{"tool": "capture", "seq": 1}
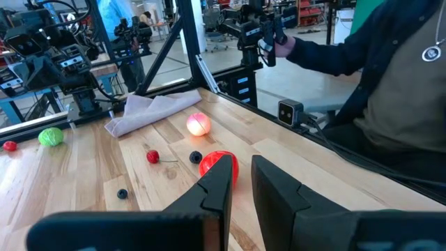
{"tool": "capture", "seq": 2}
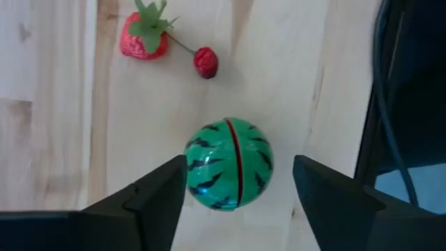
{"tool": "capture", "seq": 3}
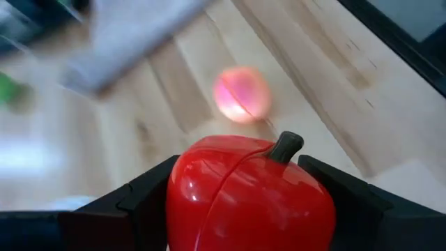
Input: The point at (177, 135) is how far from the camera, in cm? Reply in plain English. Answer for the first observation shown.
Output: It's roughly 49.2 centimetres from the lens.
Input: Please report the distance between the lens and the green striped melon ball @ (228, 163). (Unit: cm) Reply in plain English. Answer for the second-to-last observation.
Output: 12.8 centimetres.
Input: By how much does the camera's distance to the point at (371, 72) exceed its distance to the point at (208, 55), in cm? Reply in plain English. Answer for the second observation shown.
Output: 2.5 centimetres, approximately.
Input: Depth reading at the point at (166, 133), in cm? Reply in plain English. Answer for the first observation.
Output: Roughly 50.5 centimetres from the viewpoint.
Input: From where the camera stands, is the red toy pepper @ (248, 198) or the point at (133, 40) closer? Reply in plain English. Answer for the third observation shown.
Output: The red toy pepper @ (248, 198) is closest.
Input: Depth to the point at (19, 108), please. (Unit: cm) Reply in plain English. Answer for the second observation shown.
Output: Looks like 16.6 centimetres.
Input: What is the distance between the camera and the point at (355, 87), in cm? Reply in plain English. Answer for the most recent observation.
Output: About 20.8 centimetres from the camera.
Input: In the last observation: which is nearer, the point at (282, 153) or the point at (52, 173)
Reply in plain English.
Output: The point at (282, 153) is nearer.
